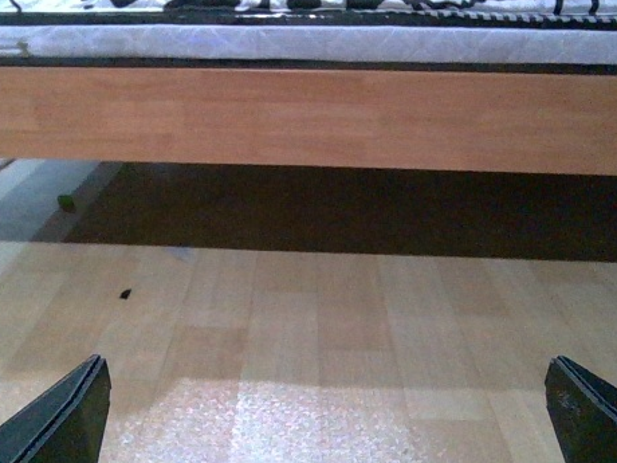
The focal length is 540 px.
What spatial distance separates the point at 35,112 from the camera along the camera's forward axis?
3.037 feet

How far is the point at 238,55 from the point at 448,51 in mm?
348

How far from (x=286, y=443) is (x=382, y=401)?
0.546 feet

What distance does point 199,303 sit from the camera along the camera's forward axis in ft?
3.310

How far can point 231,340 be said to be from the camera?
927 mm

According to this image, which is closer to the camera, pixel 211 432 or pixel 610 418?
pixel 610 418

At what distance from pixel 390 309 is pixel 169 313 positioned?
0.416 meters

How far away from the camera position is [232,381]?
33.02 inches

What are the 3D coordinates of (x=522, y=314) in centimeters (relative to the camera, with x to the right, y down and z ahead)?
(39.7, 15.6, 100.7)

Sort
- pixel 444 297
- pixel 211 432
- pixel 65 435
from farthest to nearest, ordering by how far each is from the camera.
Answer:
1. pixel 444 297
2. pixel 211 432
3. pixel 65 435

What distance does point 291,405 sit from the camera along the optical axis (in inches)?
31.49

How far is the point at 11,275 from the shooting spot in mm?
1067

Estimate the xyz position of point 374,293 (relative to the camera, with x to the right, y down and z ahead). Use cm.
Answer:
(13.0, 12.3, 106.3)

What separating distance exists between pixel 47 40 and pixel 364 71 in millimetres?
542

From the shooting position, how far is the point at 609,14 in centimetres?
91.7

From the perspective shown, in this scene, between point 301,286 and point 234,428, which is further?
point 301,286

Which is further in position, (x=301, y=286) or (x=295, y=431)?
(x=301, y=286)

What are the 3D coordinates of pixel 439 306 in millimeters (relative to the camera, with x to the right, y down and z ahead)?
(247, 143, 1020)

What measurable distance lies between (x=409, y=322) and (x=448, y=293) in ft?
0.427

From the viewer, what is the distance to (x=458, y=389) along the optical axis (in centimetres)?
83.6

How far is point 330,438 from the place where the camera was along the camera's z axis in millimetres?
744

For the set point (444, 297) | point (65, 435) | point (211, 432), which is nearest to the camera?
point (65, 435)

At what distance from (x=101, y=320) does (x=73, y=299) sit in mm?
95
